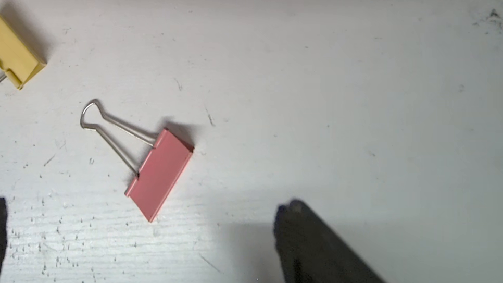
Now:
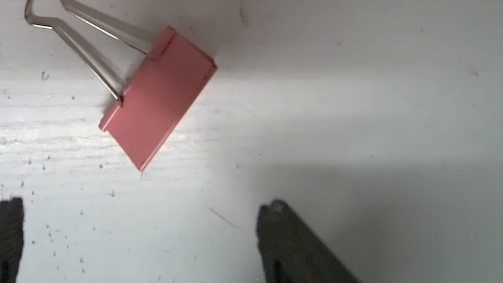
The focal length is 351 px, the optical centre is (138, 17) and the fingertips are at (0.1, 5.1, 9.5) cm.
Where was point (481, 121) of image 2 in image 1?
[384, 190]
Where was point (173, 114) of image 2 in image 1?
[168, 184]
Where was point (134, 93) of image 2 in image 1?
[145, 170]
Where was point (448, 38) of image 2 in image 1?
[347, 131]
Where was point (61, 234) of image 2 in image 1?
[101, 276]
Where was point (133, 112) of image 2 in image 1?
[144, 183]
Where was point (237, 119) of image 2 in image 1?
[214, 189]
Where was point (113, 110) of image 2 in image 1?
[133, 183]
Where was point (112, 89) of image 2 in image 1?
[132, 169]
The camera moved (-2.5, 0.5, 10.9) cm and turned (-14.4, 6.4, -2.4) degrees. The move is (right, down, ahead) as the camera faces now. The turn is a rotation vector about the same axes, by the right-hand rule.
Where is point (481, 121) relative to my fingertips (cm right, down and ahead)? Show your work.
Match in image 1: (384, 190)
Lens distortion: small
Without the rotation = (384, 190) rotated by (14.4, -6.4, 2.4) degrees = (308, 91)
Disparity in x = 308 - 481 = -173 px
Pixels from centre = 308 - 138 = 170 px
Depth = (focal length * move right - pixels from centre * move ahead) / disparity = (351 * (-2.5) - 170 * 10.9) / (-173) = (-877.5 - 1853) / (-173) = -2730.5 / (-173) = 15.8 cm
Right of the camera: about 15.5 cm
Down from the camera: about 4.4 cm
From the fingertips = (right, down, depth) - fingertips = (15.5, 4.4, 15.8) - (0.1, 5.1, 9.5) = (15.4, -0.7, 6.3) cm
Would the fingertips close on that exact spot? no
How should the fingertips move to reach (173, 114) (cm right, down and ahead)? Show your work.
Match in image 1: (168, 184)
Lens distortion: small
Without the rotation = (168, 184) rotated by (14.4, -6.4, 2.4) degrees = (123, 85)
Disparity in x = 123 - 173 = -50 px
Pixels from centre = 123 - 138 = -15 px
Depth = (focal length * move right - pixels from centre * move ahead) / disparity = (351 * (-2.5) - (-15) * 10.9) / (-50) = (-877.5 - (-163.5)) / (-50) = -714 / (-50) = 14.3 cm
Right of the camera: about 1.4 cm
Down from the camera: about 3.7 cm
From the fingertips = (right, down, depth) - fingertips = (1.4, 3.7, 14.3) - (0.1, 5.1, 9.5) = (1.3, -1.4, 4.8) cm
Would the fingertips close on that exact spot? no
